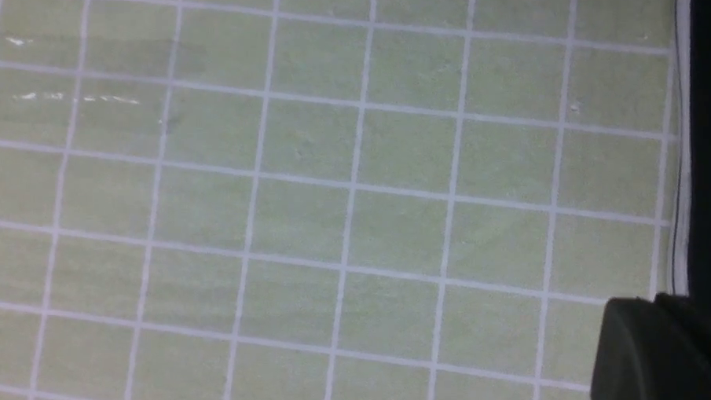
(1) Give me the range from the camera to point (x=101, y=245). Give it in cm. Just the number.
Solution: 37.1
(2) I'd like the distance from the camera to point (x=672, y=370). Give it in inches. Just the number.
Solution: 3.7
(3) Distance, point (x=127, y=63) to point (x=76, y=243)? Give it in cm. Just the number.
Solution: 9.7
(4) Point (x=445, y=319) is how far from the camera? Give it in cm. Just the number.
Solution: 34.9
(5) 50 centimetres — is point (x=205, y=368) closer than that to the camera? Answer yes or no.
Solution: yes
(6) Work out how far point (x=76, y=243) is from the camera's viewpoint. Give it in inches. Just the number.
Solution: 14.7
